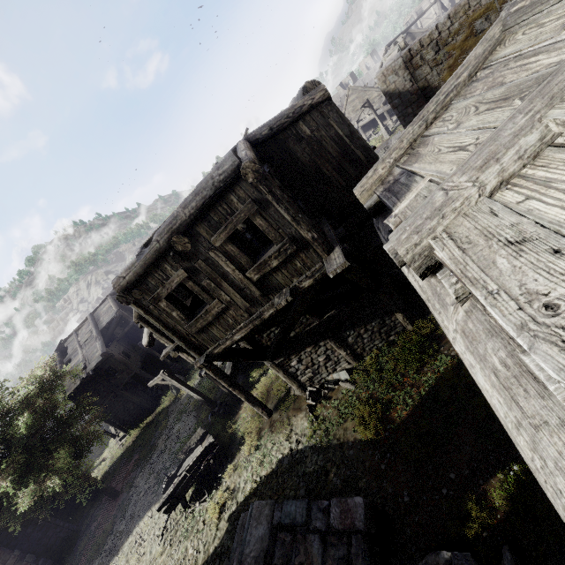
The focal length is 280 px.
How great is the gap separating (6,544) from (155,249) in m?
25.2

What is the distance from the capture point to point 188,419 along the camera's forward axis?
19.1m

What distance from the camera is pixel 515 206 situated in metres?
1.56

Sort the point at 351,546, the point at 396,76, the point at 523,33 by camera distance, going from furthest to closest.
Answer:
the point at 396,76 → the point at 351,546 → the point at 523,33

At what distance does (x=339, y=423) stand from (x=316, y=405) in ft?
5.53

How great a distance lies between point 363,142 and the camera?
7566mm

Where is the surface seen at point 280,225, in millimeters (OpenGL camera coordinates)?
(-49, 1257, -6234)

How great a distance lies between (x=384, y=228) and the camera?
347 centimetres

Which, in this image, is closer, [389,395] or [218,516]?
[389,395]

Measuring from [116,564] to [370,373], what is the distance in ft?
50.6

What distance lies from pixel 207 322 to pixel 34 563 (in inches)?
926

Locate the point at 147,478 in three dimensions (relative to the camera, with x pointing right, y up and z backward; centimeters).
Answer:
(-827, -1201, -1734)

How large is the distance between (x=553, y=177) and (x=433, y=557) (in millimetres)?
6458

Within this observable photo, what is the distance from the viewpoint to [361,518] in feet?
18.8

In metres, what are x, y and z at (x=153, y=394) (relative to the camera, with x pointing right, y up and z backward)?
(-12.65, -10.92, -27.62)

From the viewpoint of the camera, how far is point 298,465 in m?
9.35

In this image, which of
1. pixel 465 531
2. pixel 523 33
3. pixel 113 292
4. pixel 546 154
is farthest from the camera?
pixel 113 292

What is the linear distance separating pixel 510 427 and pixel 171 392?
2573cm

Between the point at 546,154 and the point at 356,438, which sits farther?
the point at 356,438

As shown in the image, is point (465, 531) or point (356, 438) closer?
point (465, 531)

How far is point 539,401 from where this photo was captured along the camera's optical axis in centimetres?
114

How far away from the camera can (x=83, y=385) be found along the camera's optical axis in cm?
2388

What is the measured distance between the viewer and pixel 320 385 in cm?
1123
